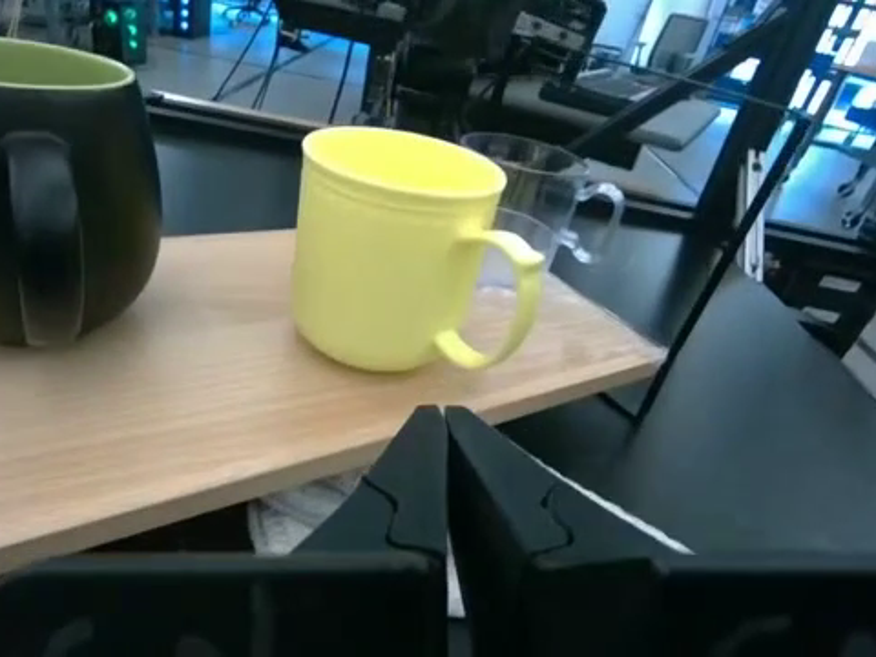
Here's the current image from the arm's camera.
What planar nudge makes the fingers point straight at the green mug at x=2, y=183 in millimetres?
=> 138 to the left; 36 up
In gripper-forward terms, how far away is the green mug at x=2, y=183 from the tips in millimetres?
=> 102
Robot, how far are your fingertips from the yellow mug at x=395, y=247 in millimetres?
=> 141
